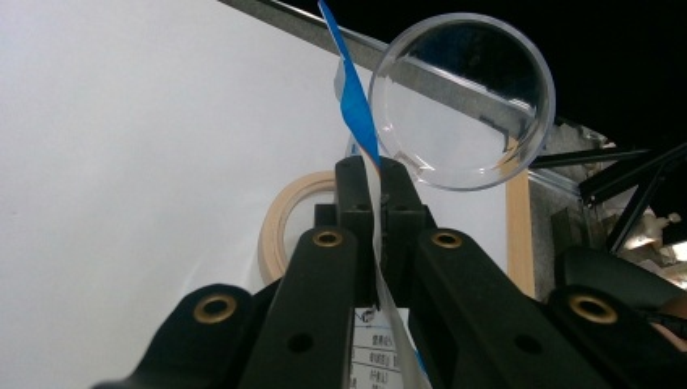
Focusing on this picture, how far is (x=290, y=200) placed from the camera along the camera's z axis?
168 mm

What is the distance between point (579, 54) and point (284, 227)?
56.24 inches

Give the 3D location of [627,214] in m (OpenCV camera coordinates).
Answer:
(1.070, 0.075, 1.311)

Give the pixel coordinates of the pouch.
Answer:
[357, 104]

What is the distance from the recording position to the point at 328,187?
0.18m

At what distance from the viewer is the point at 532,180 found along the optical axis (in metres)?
1.45

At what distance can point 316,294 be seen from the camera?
62 millimetres

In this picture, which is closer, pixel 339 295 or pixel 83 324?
pixel 339 295

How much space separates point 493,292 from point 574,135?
1.99 meters

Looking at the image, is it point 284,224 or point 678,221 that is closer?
point 284,224

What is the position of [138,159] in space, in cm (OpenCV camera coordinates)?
(-14.7, -2.5, 25.2)

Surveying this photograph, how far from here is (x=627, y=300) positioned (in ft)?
1.20

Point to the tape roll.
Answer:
(276, 222)

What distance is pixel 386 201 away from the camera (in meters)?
0.10

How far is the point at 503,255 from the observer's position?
318 millimetres

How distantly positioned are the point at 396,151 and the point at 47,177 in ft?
0.74

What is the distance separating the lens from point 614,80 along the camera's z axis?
1.27 meters

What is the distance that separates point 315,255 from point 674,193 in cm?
172.9

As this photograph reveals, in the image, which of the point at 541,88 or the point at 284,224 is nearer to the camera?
the point at 541,88
